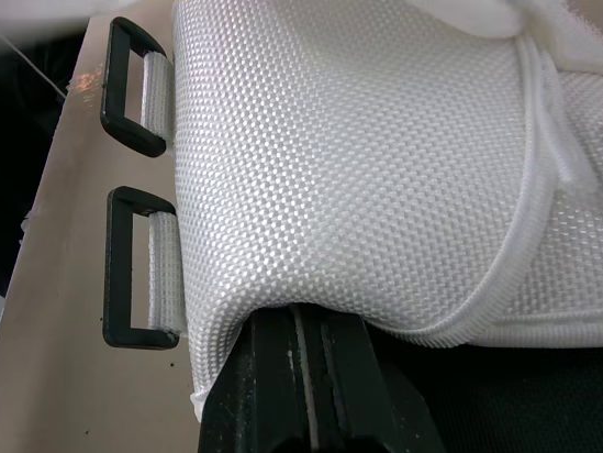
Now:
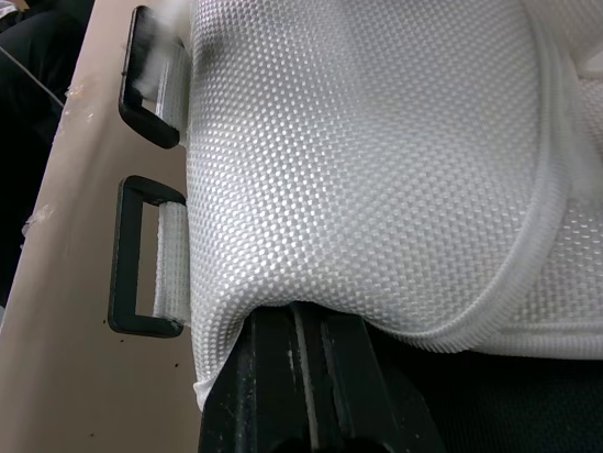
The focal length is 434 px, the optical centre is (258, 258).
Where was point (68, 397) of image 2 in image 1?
[64, 388]
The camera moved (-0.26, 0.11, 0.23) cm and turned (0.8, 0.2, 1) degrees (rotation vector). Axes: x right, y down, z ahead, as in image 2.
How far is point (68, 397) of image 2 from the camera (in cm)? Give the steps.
Same point in image 1: (64, 388)
Lens distortion: small
Corrected for the turn = (64, 388) rotated by (-0.8, -0.2, -1) degrees = (64, 398)
Parallax in x = 64 - 68 = -4 px, too small to triangulate
Estimated depth ~ 15.8 cm
